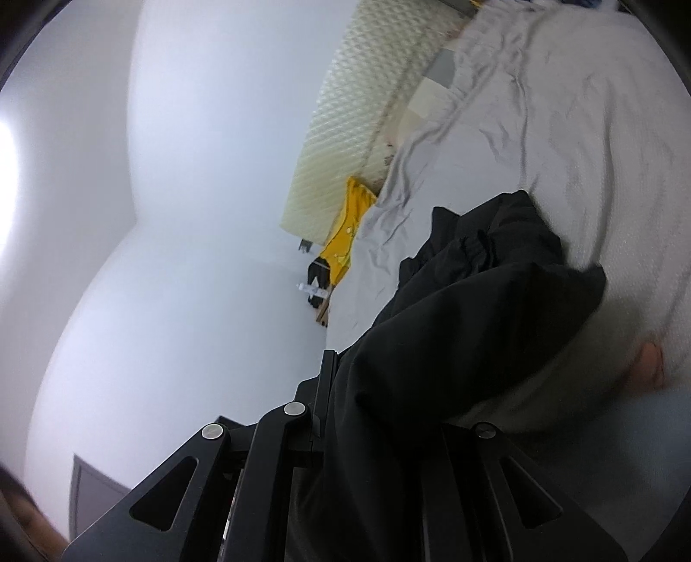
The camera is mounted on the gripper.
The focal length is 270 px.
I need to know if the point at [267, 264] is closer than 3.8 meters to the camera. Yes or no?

Yes

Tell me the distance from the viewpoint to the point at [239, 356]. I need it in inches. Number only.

64.5

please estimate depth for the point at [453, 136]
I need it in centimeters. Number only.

64.5

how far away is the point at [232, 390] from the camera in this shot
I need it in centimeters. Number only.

148.7

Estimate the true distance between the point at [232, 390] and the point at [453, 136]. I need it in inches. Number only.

67.8

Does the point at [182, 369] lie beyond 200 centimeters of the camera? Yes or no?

No

